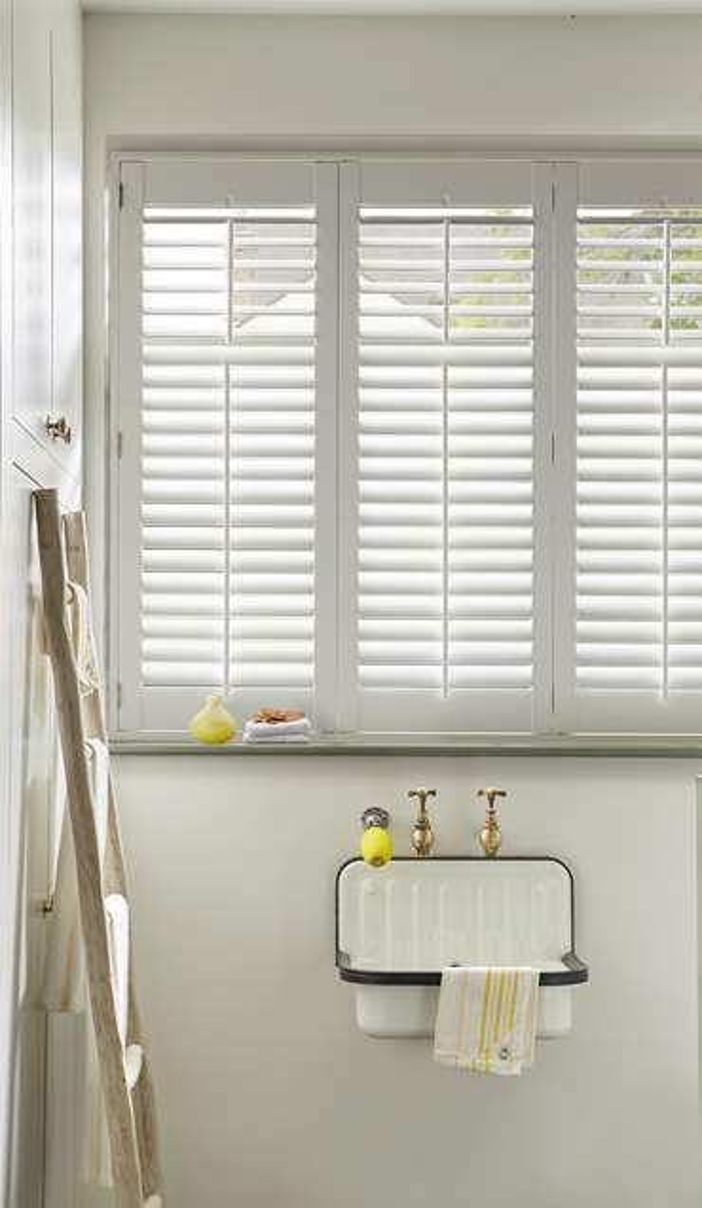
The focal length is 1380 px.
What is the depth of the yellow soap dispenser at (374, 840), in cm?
279.5
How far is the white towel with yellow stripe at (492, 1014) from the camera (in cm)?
258.2
